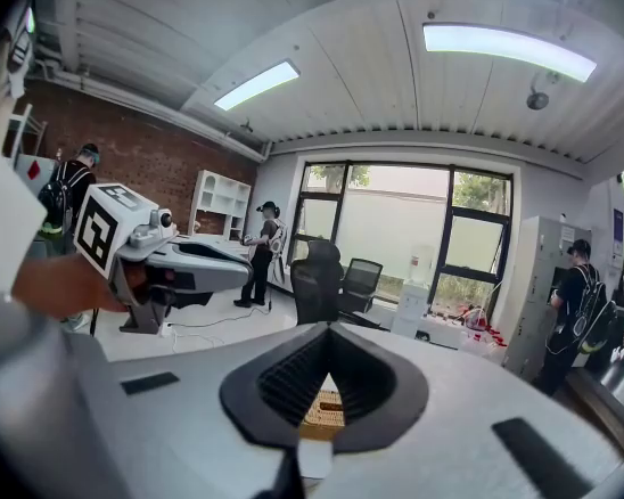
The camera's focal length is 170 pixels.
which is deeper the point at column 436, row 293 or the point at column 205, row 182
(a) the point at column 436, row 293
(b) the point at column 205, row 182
(b) the point at column 205, row 182
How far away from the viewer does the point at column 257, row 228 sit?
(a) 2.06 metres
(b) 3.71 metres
(b) 3.71 metres
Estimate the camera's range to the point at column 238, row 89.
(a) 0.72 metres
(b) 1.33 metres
(b) 1.33 metres
